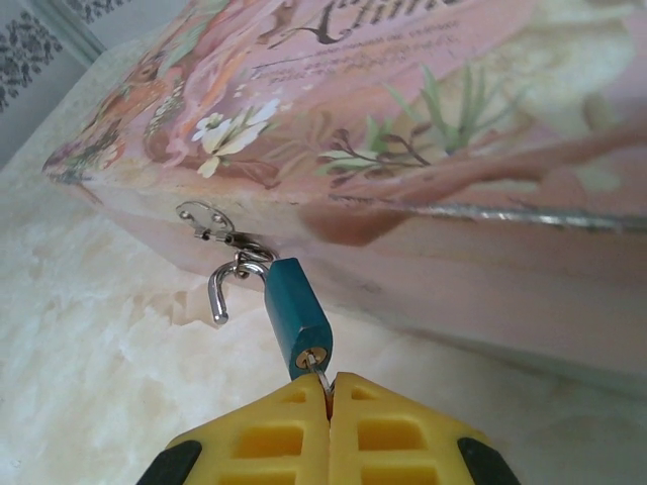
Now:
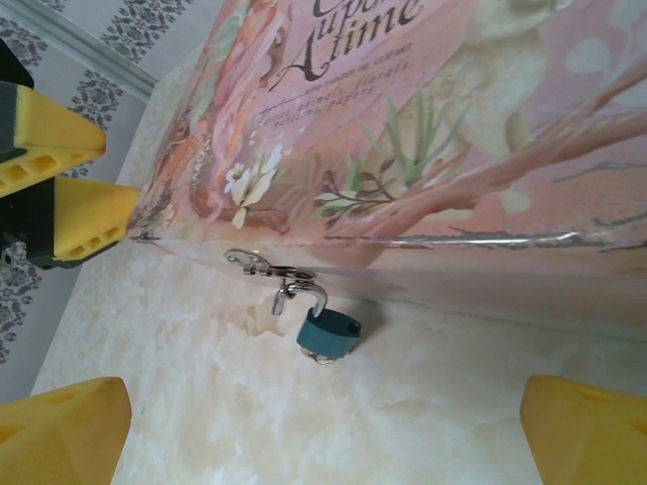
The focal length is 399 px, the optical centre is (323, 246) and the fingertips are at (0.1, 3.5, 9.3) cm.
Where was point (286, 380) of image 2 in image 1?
[214, 378]
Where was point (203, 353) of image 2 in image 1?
[106, 338]
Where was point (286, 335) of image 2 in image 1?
[222, 328]
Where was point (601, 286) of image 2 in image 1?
out of view
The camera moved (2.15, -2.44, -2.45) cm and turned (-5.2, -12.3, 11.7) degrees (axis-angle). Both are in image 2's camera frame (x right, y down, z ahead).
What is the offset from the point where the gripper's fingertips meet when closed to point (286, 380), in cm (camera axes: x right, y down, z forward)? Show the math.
In image 1: (214, 378)
Lens distortion: small
With the camera's turn undone = (214, 378) rotated by (5.2, 12.3, -11.7) degrees = (327, 346)
Parallax in x = 327 − 286 = 41 px
Pixels from centre = 327 − 323 = 4 px
Depth = (focal length × move right − pixels from centre × move ahead) ÷ parallax = (399 × 2.15 − 4 × (-2.45)) ÷ 41 = (857.85 − (-9.8)) ÷ 41 = 867.65 ÷ 41 = 21.2 cm
Right of the camera = (x − centre x) × depth ÷ focal length = (286 − 323) × 21.2 ÷ 399 = -2.0 cm
Down from the camera = (y − centre y) × depth ÷ focal length = (380 − 246) × 21.2 ÷ 399 = 7.1 cm
Offset = (right, down, depth) − fingertips = (-2.0, 7.1, 21.2) − (0.1, 3.5, 9.3) = (-2.1, 3.6, 11.9) cm
Between the fingers? no
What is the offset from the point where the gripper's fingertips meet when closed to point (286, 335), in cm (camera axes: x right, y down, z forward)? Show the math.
In image 1: (222, 328)
Lens distortion: small
With the camera's turn undone = (222, 328) rotated by (5.2, 12.3, -11.7) degrees = (324, 299)
Parallax in x = 324 − 286 = 38 px
Pixels from centre = 324 − 323 = 1 px
Depth = (focal length × move right − pixels from centre × move ahead) ÷ parallax = (399 × 2.15 − 1 × (-2.45)) ÷ 38 = (857.85 − (-2.45)) ÷ 38 = 860.3 ÷ 38 = 22.6 cm
Right of the camera = (x − centre x) × depth ÷ focal length = (286 − 323) × 22.6 ÷ 399 = -2.1 cm
Down from the camera = (y − centre y) × depth ÷ focal length = (335 − 246) × 22.6 ÷ 399 = 5.0 cm
Offset = (right, down, depth) − fingertips = (-2.1, 5.0, 22.6) − (0.1, 3.5, 9.3) = (-2.2, 1.5, 13.3) cm
Between the fingers? no
